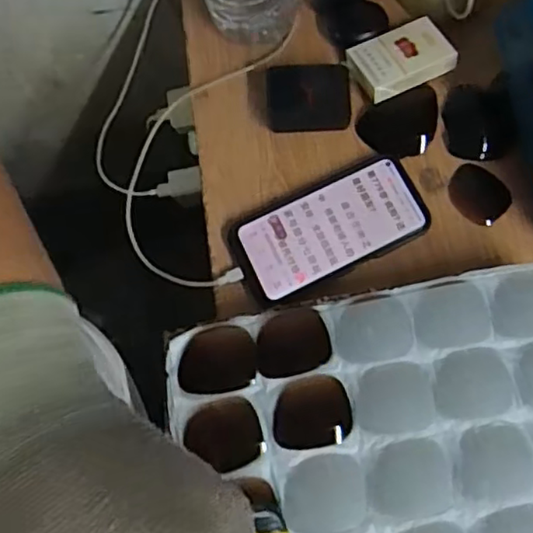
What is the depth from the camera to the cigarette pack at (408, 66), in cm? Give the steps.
Edge pixels: (355, 80), (447, 39)
Physical size across the line of sight ~ 9.5 cm
Apparent size = sqrt((447 - 355)**2 + (80 - 39)**2) = 101 px
Focal length ~ 620 px
Distance from the camera = focal length * physical size / apparent size = 620 * 9.5 / 101 = 58.3 cm
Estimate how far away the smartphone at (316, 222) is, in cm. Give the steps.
Edge pixels: (240, 270), (415, 186)
Physical size across the line of sight ~ 16.7 cm
Apparent size = sqrt((415 - 240)**2 + (270 - 186)**2) = 194 px
Distance from the camera = focal length * physical size / apparent size = 620 * 16.7 / 194 = 53.4 cm
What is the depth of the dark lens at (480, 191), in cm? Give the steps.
Edge pixels: (453, 172), (502, 216)
Physical size across the line of sight ~ 5.9 cm
Apparent size = sqrt((502 - 453)**2 + (216 - 172)**2) = 66 px
Distance from the camera = focal length * physical size / apparent size = 620 * 5.9 / 66 = 55.4 cm
